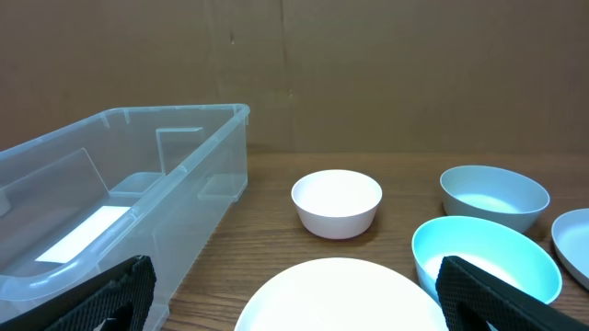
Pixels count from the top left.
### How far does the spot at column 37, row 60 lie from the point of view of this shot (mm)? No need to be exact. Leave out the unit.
644

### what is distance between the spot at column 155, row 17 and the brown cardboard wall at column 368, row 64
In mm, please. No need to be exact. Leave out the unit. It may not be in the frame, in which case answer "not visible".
411

